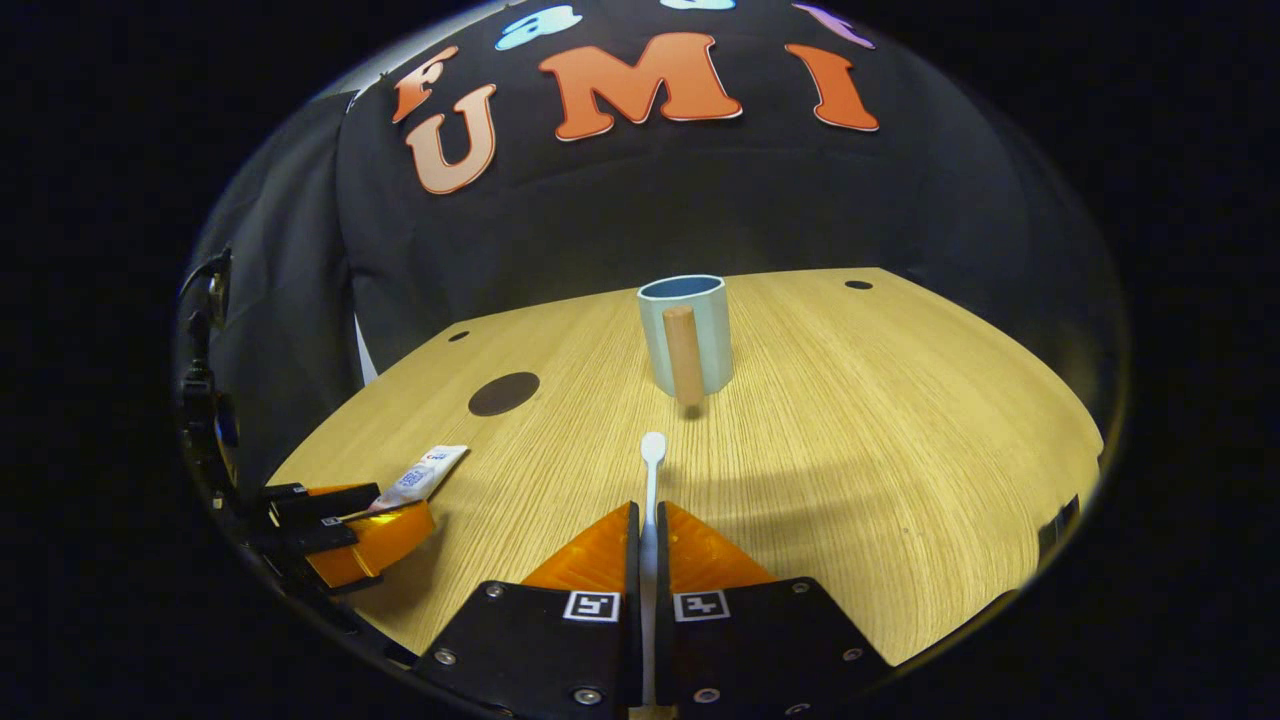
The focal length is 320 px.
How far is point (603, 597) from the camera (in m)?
0.07
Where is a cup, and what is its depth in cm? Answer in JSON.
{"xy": [708, 301], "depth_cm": 24.1}
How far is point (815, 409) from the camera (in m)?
0.23
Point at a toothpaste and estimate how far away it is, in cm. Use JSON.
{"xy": [415, 486], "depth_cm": 20.0}
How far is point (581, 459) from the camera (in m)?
0.23
